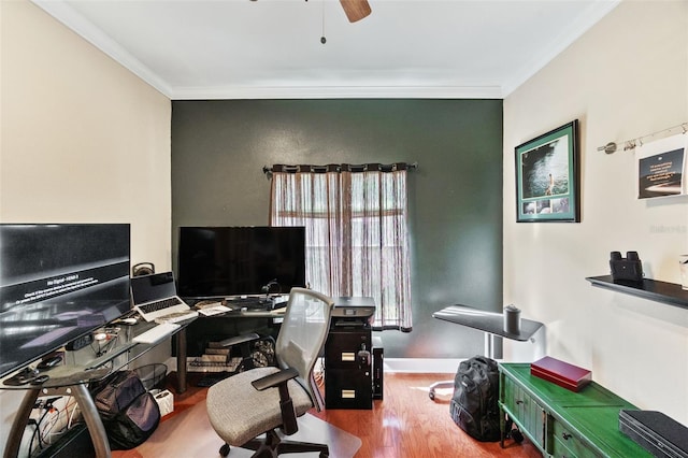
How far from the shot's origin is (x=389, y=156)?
9.16 ft

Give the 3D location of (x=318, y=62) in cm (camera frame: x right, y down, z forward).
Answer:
(-21, -137, 233)

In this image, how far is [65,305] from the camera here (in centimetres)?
160

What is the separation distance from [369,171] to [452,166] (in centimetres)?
82

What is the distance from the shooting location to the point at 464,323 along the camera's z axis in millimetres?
2145

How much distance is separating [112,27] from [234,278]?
2013mm

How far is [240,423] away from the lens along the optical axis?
1.41 m

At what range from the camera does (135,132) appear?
2385 mm

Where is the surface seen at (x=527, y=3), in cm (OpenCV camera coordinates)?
(111, -136, 170)

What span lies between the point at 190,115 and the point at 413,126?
222cm

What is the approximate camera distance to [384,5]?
172 cm

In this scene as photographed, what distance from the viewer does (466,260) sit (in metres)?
2.79

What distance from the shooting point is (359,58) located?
7.44 ft

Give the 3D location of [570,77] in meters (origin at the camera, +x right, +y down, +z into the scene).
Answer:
(1.54, -1.03, 1.92)

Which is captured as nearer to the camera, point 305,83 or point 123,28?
point 123,28

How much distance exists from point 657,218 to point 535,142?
105 cm

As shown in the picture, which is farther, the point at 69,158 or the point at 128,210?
the point at 128,210

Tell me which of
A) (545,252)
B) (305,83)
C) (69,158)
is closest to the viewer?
(69,158)

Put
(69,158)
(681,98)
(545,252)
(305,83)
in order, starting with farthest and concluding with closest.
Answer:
(305,83) → (545,252) → (69,158) → (681,98)

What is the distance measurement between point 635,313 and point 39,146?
340 cm

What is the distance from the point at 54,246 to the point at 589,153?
10.5ft

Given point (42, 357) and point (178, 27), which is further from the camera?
point (178, 27)

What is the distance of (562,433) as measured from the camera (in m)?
1.44
